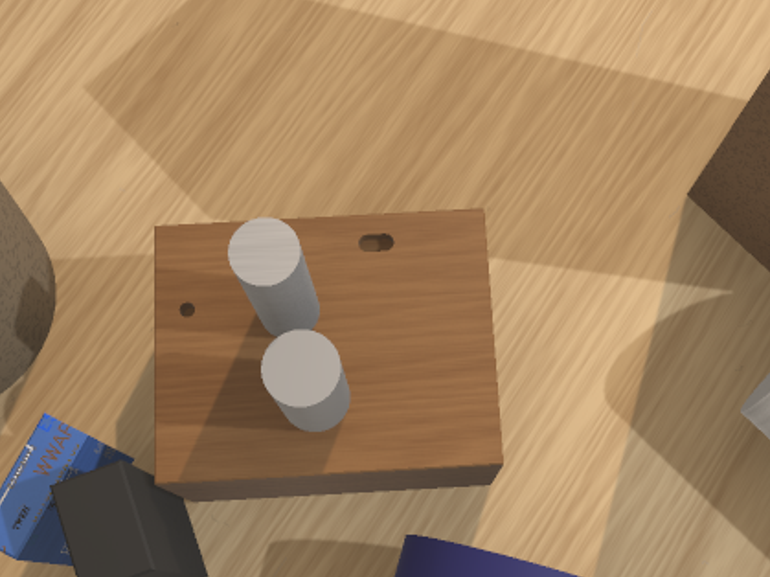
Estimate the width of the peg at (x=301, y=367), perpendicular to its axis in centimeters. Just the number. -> 2.0
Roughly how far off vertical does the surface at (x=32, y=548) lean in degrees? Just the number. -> 1
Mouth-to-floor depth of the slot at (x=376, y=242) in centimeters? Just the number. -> 0.5
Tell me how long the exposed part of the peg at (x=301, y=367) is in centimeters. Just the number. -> 4.0
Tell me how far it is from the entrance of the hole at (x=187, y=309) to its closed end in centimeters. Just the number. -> 0.6
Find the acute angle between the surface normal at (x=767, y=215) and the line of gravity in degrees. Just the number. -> 90
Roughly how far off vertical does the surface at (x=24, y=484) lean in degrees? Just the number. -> 90
